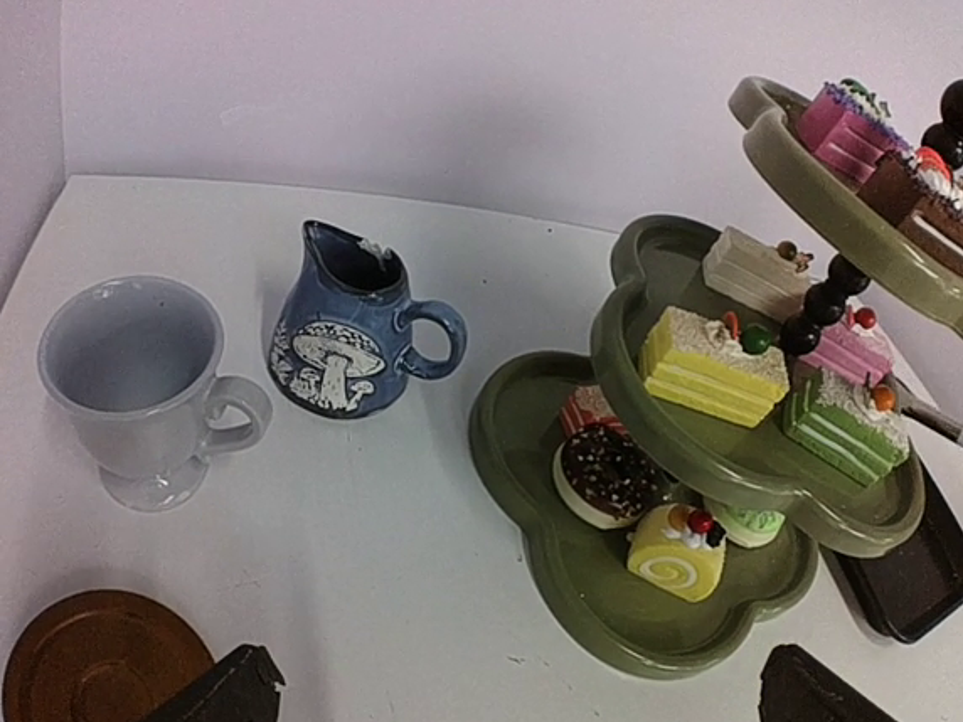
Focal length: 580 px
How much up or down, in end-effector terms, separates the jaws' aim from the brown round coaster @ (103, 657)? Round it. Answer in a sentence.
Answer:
From the hand camera's perspective, the brown round coaster @ (103, 657) is offset from the gripper centerline by 10 centimetres down.
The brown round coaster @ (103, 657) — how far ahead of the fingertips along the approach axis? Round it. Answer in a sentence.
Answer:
Depth-wise, along the approach, the brown round coaster @ (103, 657) lies in front of the fingers by 6 centimetres.
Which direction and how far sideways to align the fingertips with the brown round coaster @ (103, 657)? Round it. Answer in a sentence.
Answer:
Centering the tool tip on the brown round coaster @ (103, 657) calls for a sideways translation of 19 centimetres left.
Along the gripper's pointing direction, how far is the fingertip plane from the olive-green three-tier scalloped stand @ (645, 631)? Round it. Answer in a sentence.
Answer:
Counting only the direction the gripper points, the olive-green three-tier scalloped stand @ (645, 631) is ahead of the jaw tips by 16 centimetres.
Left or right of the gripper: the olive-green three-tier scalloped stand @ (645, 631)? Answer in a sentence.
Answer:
The lateral correction needed for the olive-green three-tier scalloped stand @ (645, 631) is to the right.
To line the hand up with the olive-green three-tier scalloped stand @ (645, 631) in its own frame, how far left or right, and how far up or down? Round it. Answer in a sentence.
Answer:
Aligning the claw with the olive-green three-tier scalloped stand @ (645, 631) in gripper coordinates takes 7 centimetres right and 17 centimetres down.
